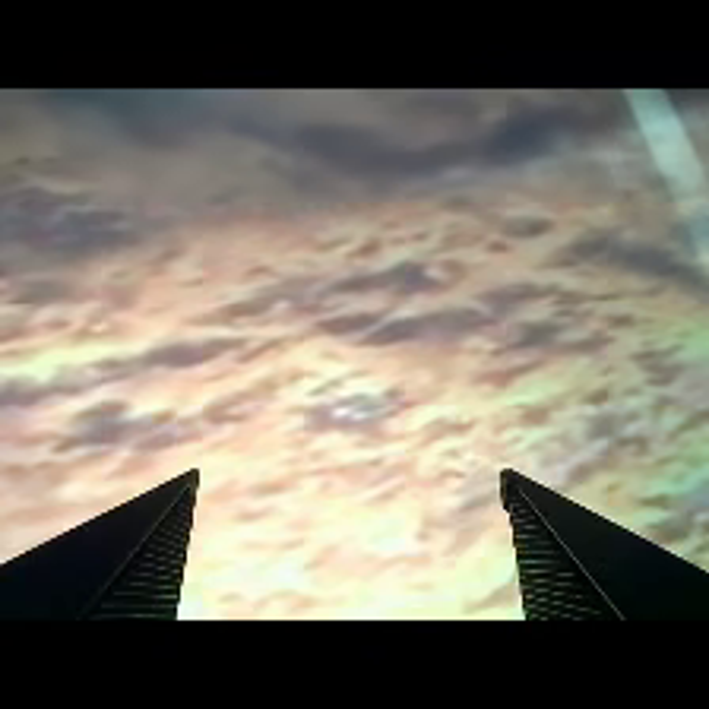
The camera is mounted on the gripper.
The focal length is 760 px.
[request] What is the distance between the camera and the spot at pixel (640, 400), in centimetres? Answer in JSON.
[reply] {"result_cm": 42.5}
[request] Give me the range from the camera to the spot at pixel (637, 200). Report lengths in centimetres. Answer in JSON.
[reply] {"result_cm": 45.5}
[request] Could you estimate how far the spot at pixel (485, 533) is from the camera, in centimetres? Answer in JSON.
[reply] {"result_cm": 39.6}
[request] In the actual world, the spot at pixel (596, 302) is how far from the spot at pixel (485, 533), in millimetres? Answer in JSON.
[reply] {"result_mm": 148}
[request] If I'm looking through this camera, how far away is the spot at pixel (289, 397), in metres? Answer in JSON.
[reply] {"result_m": 0.398}
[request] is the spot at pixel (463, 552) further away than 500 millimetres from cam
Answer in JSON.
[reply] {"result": false}
